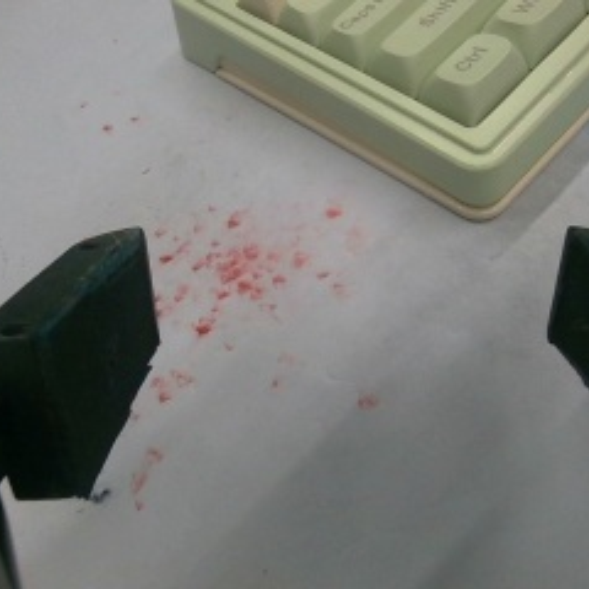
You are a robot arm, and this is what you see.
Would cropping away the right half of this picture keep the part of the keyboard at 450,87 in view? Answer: no
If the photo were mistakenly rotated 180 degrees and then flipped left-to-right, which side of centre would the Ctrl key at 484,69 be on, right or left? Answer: right
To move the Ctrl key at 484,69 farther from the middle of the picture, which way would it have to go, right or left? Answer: right
